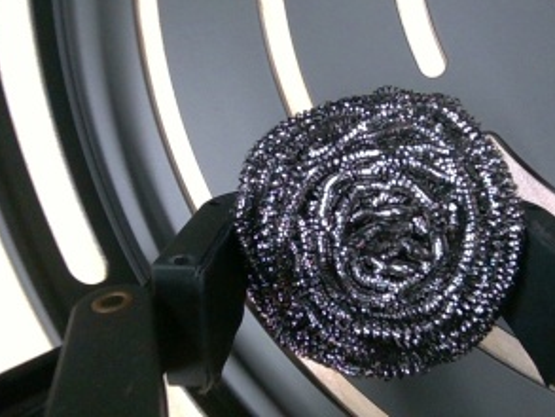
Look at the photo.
Tell me if the round steel wool scourer @ (379, 213) would slide into a 6 cm opening without touching the sides.
Answer:
Yes
Quick one: depth of the round steel wool scourer @ (379, 213)? Measure in centimeters. A rough figure will do. Digits only.
Answer:
6
